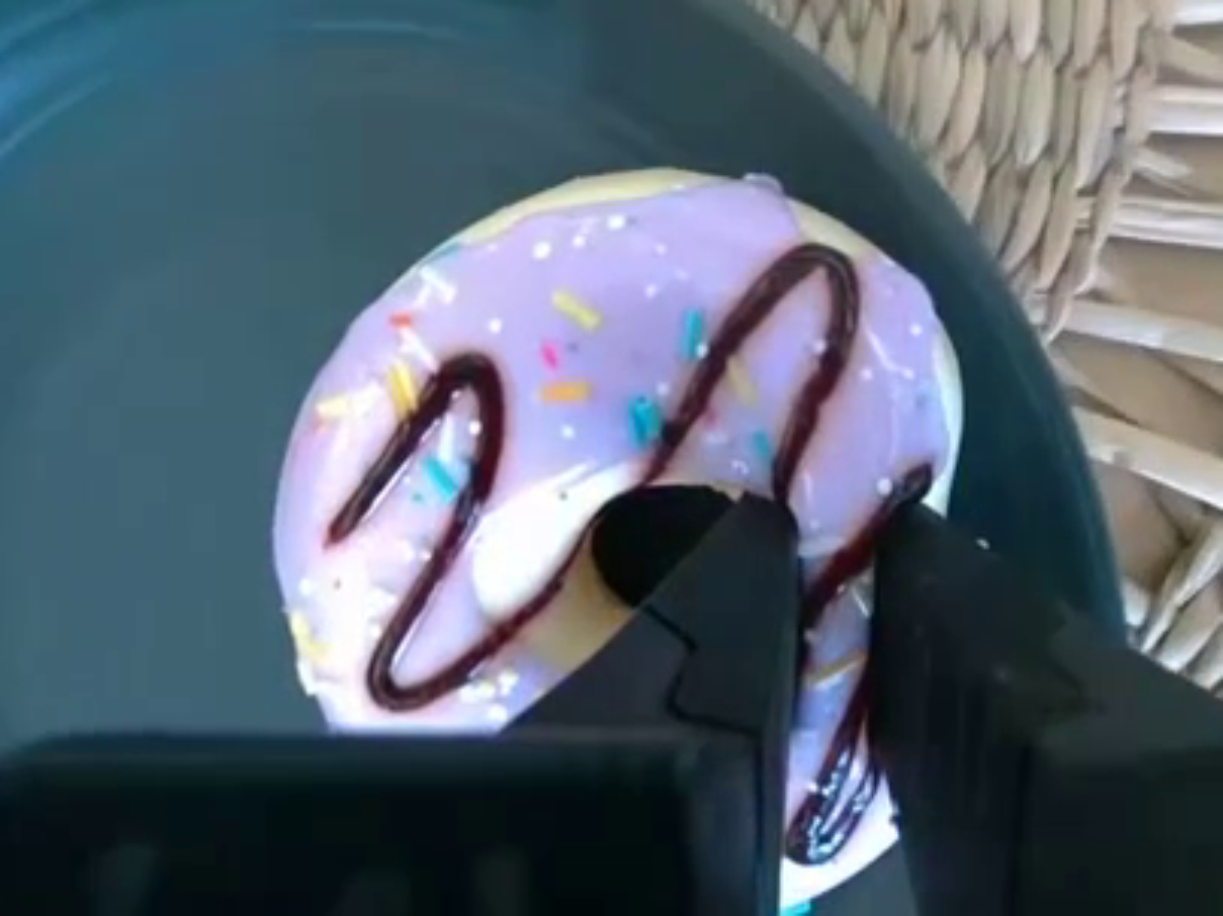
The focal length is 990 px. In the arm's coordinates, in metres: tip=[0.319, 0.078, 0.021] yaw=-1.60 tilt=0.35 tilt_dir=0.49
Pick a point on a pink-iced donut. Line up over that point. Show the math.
Pink-iced donut: at (565, 371)
Going straight down, the gripper lands at: (845, 540)
Error right in the image ≈ -0.028 m
Error up in the image ≈ 0.019 m
Image right, in the arm's axes = (cos(yaw), sin(yaw)) = (cos(-1.60), sin(-1.60)) = (-0.029, -1.000)
Image up, in the arm's axes = (-sin(yaw), cos(yaw)) = (1.000, -0.029)
Move = error right · image right + error up · image up = -0.028 · (-0.029, -1.000) + 0.019 · (1.000, -0.029) = (0.020, 0.027) m
Target = tip + move = (0.319, 0.078) + (0.020, 0.027) = (0.339, 0.105) m
Distance to move = √(0.020² + 0.027²) = 0.034 m
Lined up to begin with (within 0.02 m)? 0.034 ≥ 0.02, so no
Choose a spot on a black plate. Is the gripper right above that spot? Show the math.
Black plate: at (83, 280)
Going straight down, the gripper lands at: (845, 540)
Error right in the image ≈ -0.106 m
Error up in the image ≈ 0.030 m
Image right, in the arm's axes = (cos(yaw), sin(yaw)) = (cos(-1.60), sin(-1.60)) = (-0.029, -1.000)
Image up, in the arm's axes = (-sin(yaw), cos(yaw)) = (1.000, -0.029)
Move = error right · image right + error up · image up = -0.106 · (-0.029, -1.000) + 0.030 · (1.000, -0.029) = (0.033, 0.105) m
Target = tip + move = (0.319, 0.078) + (0.033, 0.105) = (0.352, 0.183) m
Distance to move = √(0.033² + 0.105²) = 0.110 m
Lined up (within 0.02 m)? 0.110 ≥ 0.02, so no
